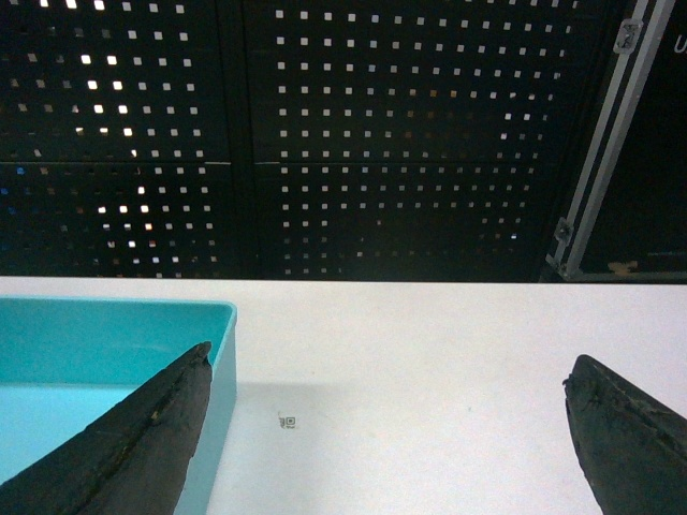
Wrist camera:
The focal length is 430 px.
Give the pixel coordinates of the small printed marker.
(288, 423)
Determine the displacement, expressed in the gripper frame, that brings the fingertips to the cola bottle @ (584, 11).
The camera can't see the cola bottle from here.
